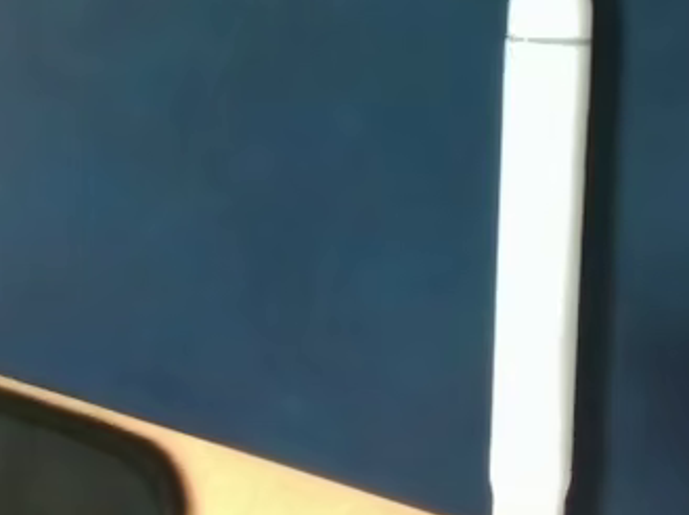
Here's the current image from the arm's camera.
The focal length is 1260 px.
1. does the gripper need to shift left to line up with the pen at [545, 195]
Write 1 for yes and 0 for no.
0
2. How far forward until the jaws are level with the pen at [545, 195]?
About 4.2 in along the axis.
